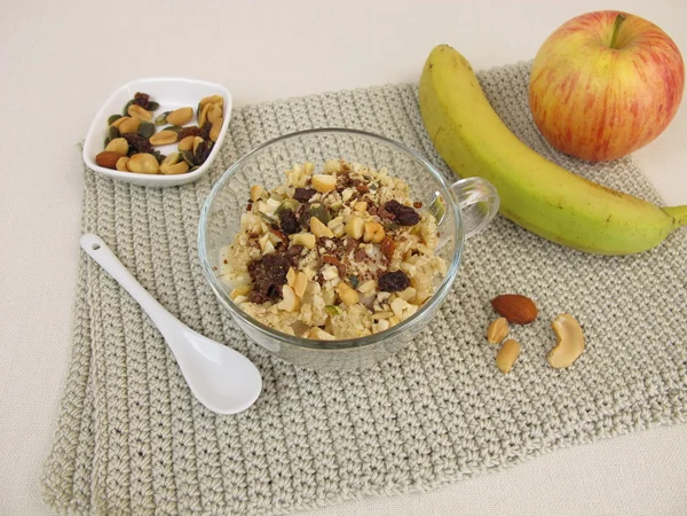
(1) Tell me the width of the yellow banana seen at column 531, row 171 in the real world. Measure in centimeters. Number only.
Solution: 3.1
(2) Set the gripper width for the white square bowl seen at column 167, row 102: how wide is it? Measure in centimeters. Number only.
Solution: 6.0
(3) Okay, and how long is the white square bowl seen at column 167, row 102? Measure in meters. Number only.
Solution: 0.085
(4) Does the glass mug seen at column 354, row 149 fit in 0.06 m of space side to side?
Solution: nope
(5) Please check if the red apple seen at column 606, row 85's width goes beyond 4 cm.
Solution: yep
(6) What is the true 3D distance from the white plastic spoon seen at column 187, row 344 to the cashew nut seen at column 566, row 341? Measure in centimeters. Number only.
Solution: 16.6
